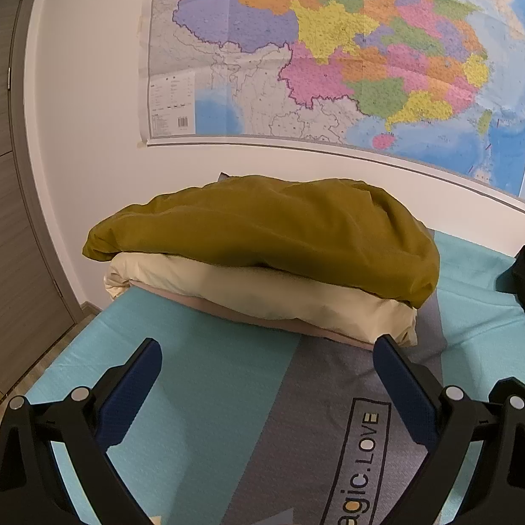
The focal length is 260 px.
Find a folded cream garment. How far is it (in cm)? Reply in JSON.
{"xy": [265, 291], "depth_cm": 22.8}
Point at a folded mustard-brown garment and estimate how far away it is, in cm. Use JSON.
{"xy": [265, 232], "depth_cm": 23.1}
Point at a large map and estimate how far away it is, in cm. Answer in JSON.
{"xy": [350, 58], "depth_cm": 30.6}
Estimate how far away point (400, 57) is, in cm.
27.2
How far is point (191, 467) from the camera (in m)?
0.14
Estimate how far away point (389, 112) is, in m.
0.33
